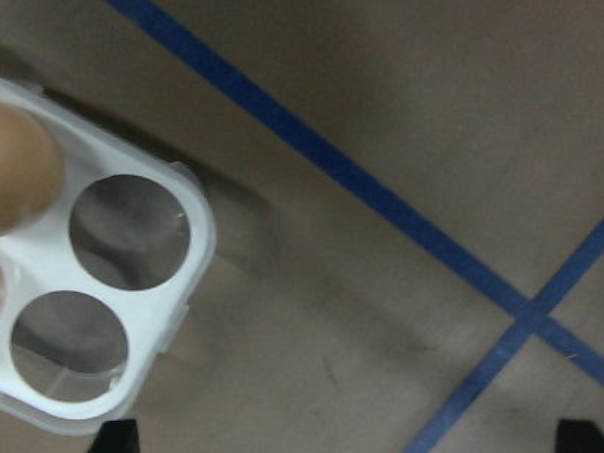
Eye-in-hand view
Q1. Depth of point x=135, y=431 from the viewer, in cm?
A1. about 13.9 centimeters

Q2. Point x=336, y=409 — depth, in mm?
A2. about 275 millimeters

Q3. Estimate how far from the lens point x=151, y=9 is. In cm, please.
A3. about 23.0 centimeters

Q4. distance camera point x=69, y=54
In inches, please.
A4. about 9.1 inches

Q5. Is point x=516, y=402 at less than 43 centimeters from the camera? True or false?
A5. true

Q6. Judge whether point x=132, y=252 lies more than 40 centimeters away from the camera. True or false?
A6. false

